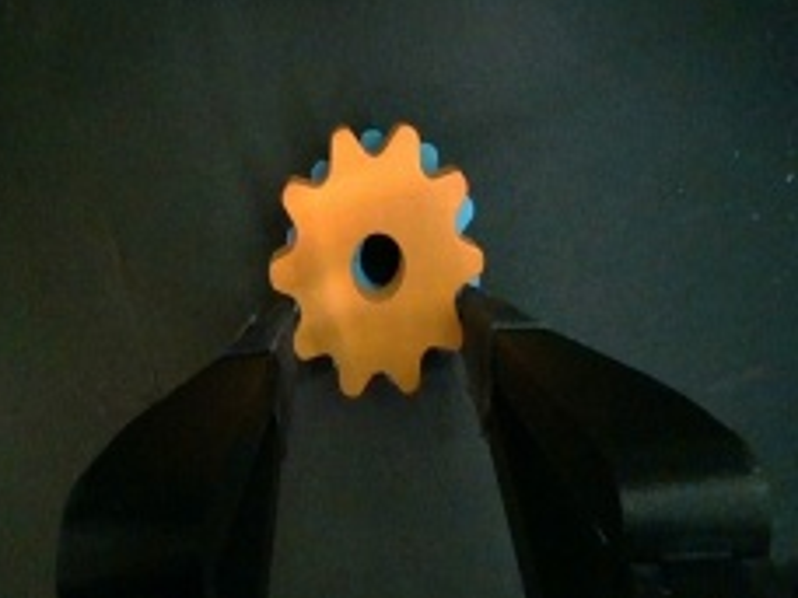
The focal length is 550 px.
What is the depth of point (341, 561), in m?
0.168
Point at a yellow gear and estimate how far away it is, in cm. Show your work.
Position in the image: (365, 330)
Edge pixels: (270, 266), (480, 254)
Apparent span = √((480 - 270)² + (266 - 254)²) = 210 px
True span ≈ 5.1 cm
Depth = focal length × true span / apparent span = 550 × 5.1 / 210 = 13.4 cm
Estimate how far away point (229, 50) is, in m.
0.155
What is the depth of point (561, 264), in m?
0.163
